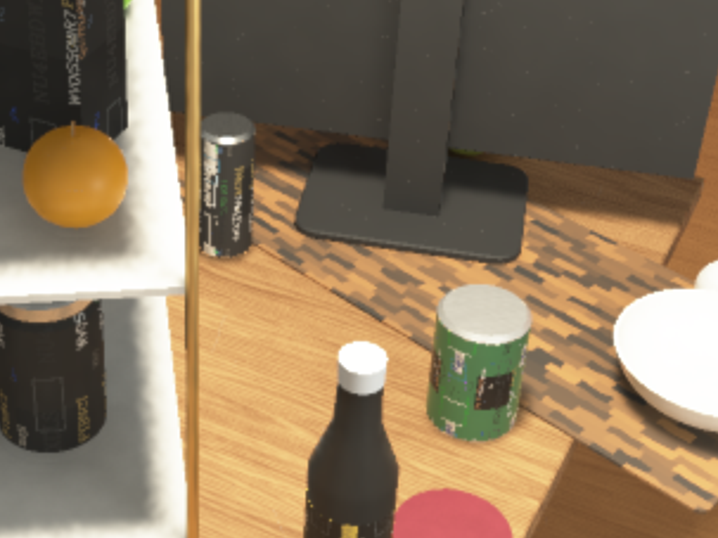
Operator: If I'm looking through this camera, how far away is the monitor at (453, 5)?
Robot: I'd estimate 51.1 in.
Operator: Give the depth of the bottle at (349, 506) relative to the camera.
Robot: 37.1 in or so.
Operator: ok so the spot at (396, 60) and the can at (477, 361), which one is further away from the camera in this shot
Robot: The spot at (396, 60) is further.
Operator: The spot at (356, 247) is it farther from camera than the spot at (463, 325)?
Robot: Yep
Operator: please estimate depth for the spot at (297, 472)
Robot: 45.3 in or so.
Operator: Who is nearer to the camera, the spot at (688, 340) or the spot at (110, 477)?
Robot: the spot at (110, 477)
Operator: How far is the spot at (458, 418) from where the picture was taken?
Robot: It's roughly 46.4 in from the lens.
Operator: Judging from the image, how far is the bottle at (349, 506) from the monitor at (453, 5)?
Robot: They're about 21.0 in apart.
